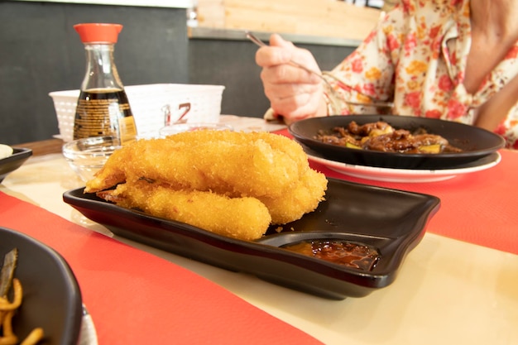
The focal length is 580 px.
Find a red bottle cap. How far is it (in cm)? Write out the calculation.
Location: (98, 32)
Endpoints: (75, 30), (120, 31)
Apparent size = √((120 - 75)² + (31 - 30)²) = 45 px
Physical size ≈ 4.6 cm
Depth = focal length × physical size / apparent size = 580 × 4.6 / 45 = 59.3 cm
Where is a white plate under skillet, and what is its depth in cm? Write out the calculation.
Location: (407, 172)
Endpoints: (309, 159), (498, 162)
Apparent size = √((498 - 309)² + (162 - 159)²) = 189 px
Physical size ≈ 18.2 cm
Depth = focal length × physical size / apparent size = 580 × 18.2 / 189 = 55.9 cm
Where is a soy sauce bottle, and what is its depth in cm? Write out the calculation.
Location: (102, 88)
Endpoints: (96, 23), (107, 135)
Apparent size = √((107 - 96)² + (135 - 23)²) = 113 px
Physical size ≈ 11.9 cm
Depth = focal length × physical size / apparent size = 580 × 11.9 / 113 = 61.1 cm
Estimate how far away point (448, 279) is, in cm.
40.1
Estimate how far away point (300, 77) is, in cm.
80.8
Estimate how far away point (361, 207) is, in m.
0.454
